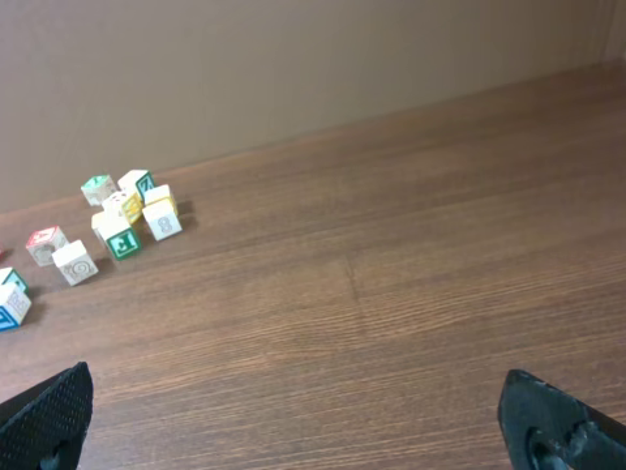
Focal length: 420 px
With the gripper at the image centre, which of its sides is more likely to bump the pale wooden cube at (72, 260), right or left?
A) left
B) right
A
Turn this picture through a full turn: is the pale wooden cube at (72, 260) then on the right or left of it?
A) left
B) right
A
